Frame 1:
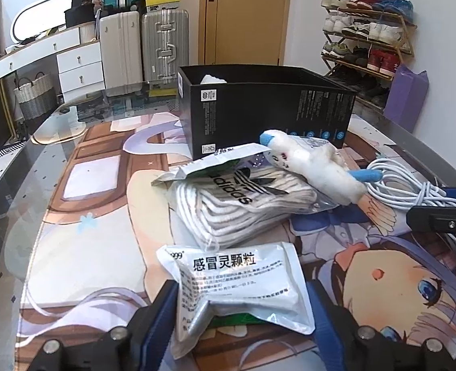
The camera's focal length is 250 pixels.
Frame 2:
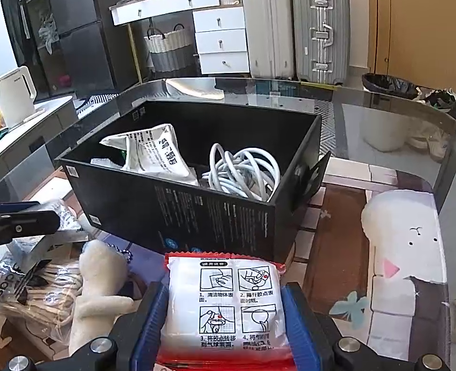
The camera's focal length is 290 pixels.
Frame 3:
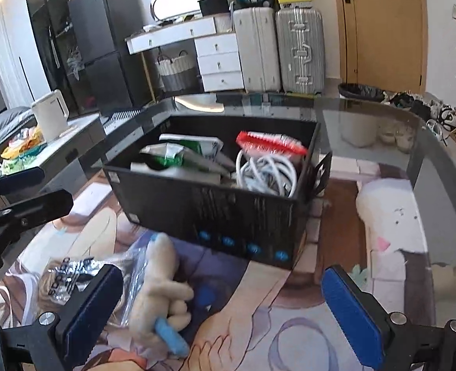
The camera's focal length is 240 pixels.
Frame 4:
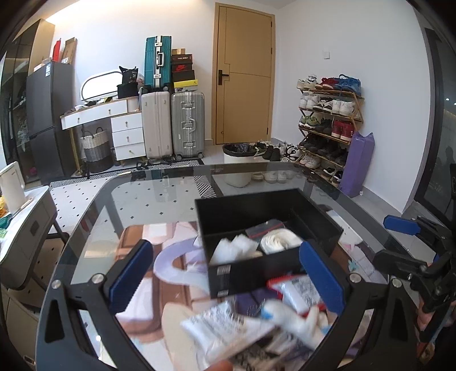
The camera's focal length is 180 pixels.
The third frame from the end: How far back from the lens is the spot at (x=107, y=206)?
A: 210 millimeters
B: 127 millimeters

A

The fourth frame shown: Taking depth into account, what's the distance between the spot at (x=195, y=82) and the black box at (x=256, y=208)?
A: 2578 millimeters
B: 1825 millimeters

B

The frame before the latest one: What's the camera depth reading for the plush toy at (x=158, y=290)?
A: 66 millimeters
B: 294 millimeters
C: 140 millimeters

C

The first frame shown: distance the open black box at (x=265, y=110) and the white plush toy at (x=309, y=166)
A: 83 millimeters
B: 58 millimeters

A

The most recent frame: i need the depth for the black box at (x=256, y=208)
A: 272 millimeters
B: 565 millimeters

A

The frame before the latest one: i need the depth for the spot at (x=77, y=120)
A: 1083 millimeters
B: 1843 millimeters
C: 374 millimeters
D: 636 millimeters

A

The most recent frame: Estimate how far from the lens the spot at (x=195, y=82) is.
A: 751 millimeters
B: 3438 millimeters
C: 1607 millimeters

C

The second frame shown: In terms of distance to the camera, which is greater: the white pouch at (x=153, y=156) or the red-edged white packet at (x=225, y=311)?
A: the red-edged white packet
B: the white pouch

B

